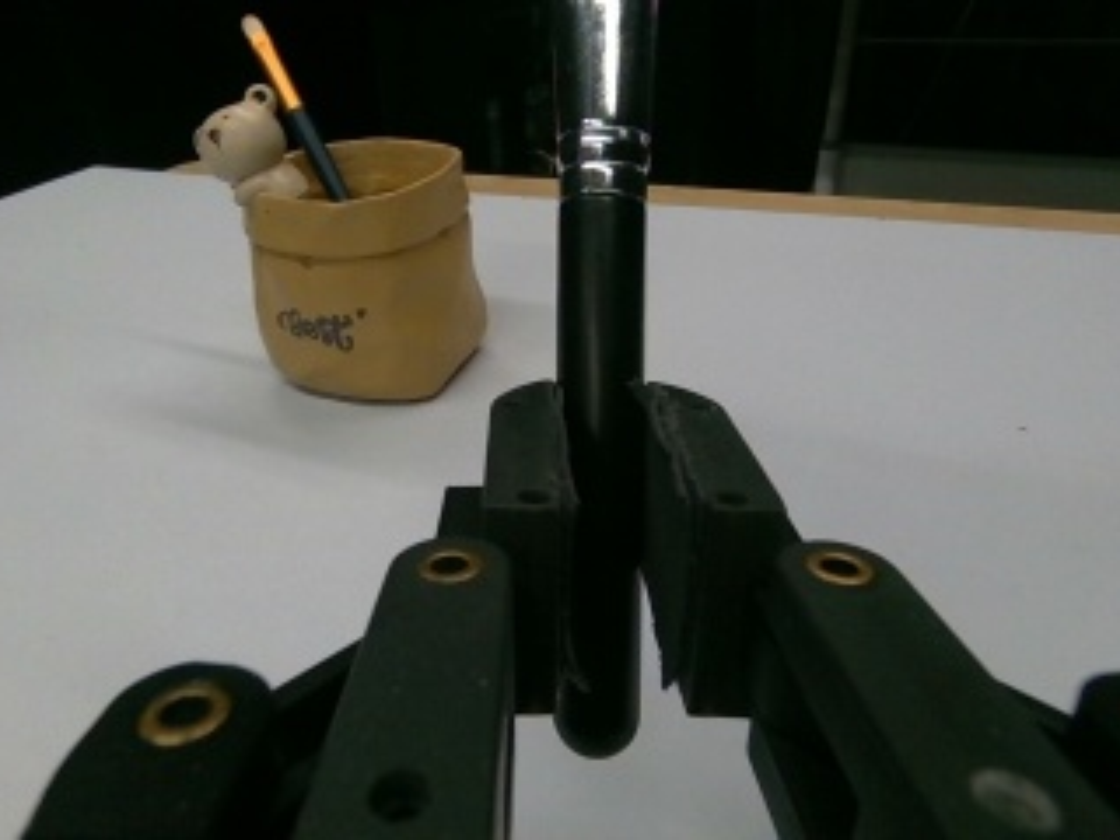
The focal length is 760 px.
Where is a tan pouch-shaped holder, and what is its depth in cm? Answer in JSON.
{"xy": [365, 278], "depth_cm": 24.6}
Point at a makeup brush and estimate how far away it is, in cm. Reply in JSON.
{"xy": [600, 316], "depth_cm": 8.8}
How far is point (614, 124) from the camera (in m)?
0.09
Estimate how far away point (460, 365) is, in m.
0.28
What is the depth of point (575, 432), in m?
0.09
